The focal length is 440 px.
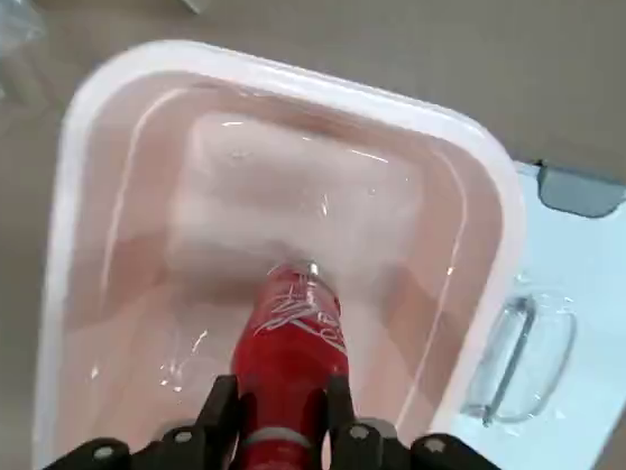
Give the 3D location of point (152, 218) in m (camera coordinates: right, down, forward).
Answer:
(-0.122, -0.013, 0.327)

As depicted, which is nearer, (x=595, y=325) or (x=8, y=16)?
(x=8, y=16)

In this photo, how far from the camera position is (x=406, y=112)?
20.5cm

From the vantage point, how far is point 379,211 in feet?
1.16

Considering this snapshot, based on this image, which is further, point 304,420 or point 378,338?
point 378,338

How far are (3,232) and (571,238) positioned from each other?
0.47m

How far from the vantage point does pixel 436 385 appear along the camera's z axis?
10.00 inches

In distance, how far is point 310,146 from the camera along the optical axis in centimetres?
34.2

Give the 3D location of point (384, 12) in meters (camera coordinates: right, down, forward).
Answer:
(0.052, -0.163, 0.320)

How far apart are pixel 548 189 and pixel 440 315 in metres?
0.15

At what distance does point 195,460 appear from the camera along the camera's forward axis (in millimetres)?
99

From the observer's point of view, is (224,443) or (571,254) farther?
(571,254)

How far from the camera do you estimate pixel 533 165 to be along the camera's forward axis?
344mm

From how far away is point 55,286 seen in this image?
23.2 centimetres

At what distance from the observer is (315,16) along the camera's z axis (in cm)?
32.2

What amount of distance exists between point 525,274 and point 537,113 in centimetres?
12.8

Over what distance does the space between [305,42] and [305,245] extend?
157 millimetres

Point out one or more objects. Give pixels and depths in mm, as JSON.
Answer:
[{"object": "bottle", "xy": [286, 352], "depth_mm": 162}, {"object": "basket", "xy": [487, 160], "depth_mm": 208}]
